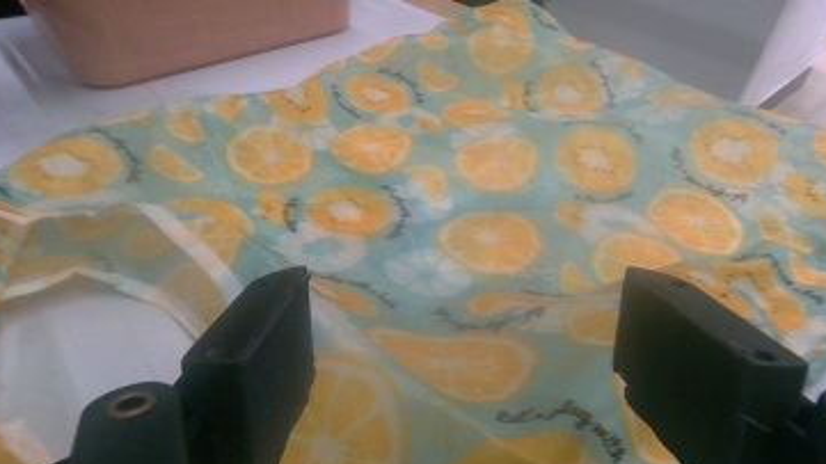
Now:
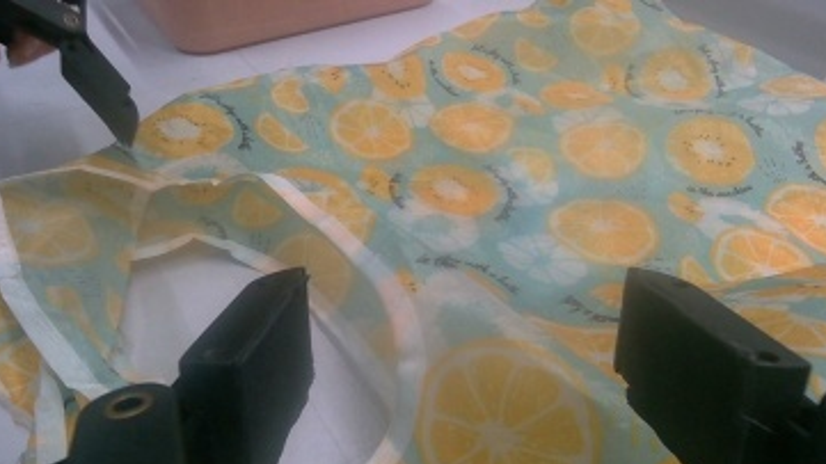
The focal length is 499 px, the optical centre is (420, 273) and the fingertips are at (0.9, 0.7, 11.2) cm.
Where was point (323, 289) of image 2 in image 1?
[206, 314]
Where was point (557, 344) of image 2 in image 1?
[385, 355]
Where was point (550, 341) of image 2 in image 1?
[379, 353]
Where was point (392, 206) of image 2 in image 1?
[284, 231]
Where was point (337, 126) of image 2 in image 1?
[234, 154]
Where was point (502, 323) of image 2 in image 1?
[337, 338]
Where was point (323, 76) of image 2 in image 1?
[221, 105]
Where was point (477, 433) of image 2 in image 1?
[309, 445]
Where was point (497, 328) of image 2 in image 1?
[332, 343]
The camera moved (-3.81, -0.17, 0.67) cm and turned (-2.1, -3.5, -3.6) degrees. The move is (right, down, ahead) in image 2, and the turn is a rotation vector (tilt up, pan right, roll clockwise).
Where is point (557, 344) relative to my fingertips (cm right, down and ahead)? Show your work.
In image 1: (385, 355)
Lens distortion: small
Corrected for the turn = (385, 355) rotated by (2.1, 3.5, 3.6) degrees = (411, 335)
Parallax in x = 411 - 557 = -146 px
Pixels from centre = 411 - 420 = -9 px
Depth = (focal length × move right - pixels from centre × move ahead) / parallax = (499 × (-3.81) - (-9) × 0.67) / (-146) = (-1901.19 - (-6.03)) / (-146) = -1895.16 / (-146) = 13.0 cm
Right of the camera = (x - centre x) × depth / focal length = (557 - 420) × 13.0 / 499 = 3.6 cm
Down from the camera = (y - centre y) × depth / focal length = (344 - 273) × 13.0 / 499 = 1.8 cm
Offset = (right, down, depth) - fingertips = (3.6, 1.8, 13.0) - (0.9, 0.7, 11.2) = (2.7, 1.1, 1.8) cm
Between the fingers? maybe
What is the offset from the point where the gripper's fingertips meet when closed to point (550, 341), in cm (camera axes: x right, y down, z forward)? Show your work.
In image 1: (379, 353)
Lens distortion: small
Corrected for the turn = (379, 353) rotated by (2.1, 3.5, 3.6) degrees = (405, 332)
Parallax in x = 405 - 550 = -145 px
Pixels from centre = 405 - 420 = -15 px
Depth = (focal length × move right - pixels from centre × move ahead) / parallax = (499 × (-3.81) - (-15) × 0.67) / (-145) = (-1901.19 - (-10.05)) / (-145) = -1891.14 / (-145) = 13.0 cm
Right of the camera = (x - centre x) × depth / focal length = (550 - 420) × 13.0 / 499 = 3.4 cm
Down from the camera = (y - centre y) × depth / focal length = (341 - 273) × 13.0 / 499 = 1.8 cm
Offset = (right, down, depth) - fingertips = (3.4, 1.8, 13.0) - (0.9, 0.7, 11.2) = (2.5, 1.1, 1.8) cm
Between the fingers? maybe
